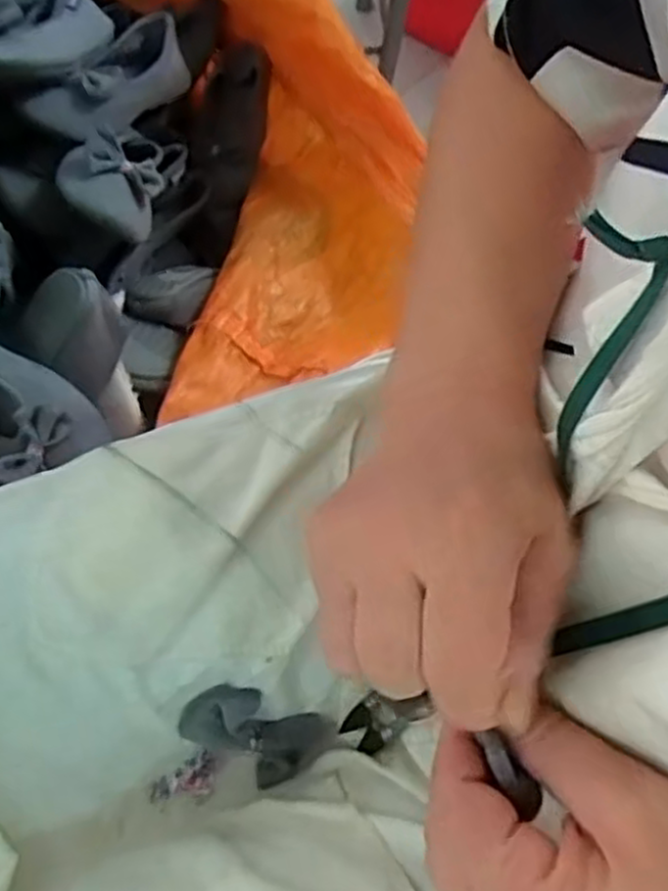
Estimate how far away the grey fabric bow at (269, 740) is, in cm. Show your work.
Opposite edges: (199, 693), (307, 766)
Physical size ≈ 6.9 cm
Apparent size = √((307 − 199)² + (766 − 693)²) = 130 px
Focal length ≈ 750 px
Distance from the camera = focal length × physical size ÷ apparent size = 750 × 6.9 ÷ 130 = 39.8 cm
